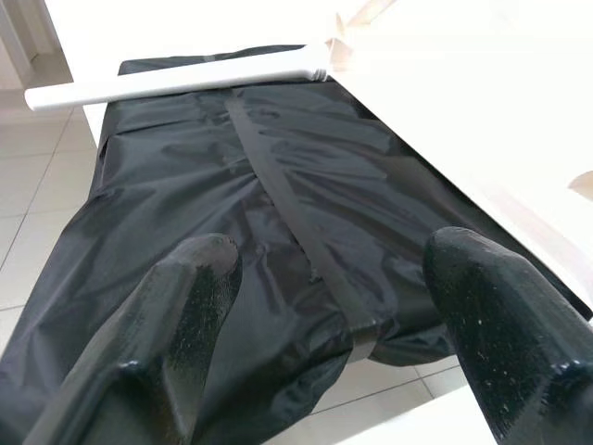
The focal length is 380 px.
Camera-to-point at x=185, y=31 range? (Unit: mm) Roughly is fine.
591
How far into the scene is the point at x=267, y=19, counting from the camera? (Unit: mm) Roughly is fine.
622
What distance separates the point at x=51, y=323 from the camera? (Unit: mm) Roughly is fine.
179
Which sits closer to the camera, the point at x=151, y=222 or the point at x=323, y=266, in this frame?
point at x=323, y=266
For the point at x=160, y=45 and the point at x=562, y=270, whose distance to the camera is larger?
point at x=160, y=45
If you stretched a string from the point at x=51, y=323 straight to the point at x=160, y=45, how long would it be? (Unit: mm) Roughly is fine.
536
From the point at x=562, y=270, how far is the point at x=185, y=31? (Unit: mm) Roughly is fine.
605
